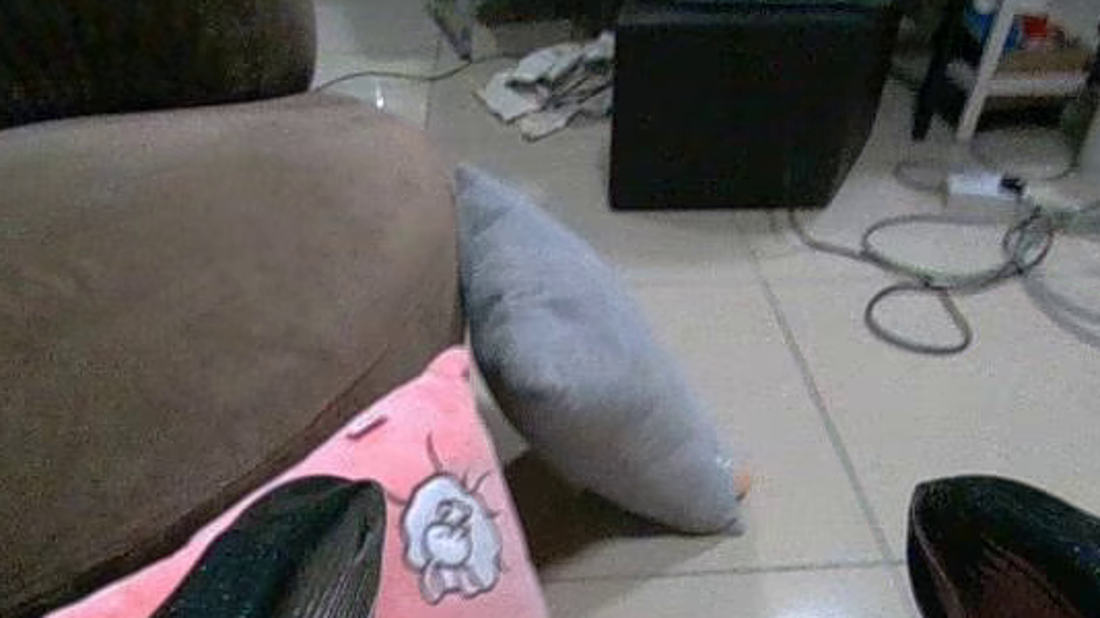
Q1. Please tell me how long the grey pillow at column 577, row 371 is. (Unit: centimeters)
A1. Roughly 41cm.

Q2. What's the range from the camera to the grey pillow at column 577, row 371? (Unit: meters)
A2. Roughly 0.64m.

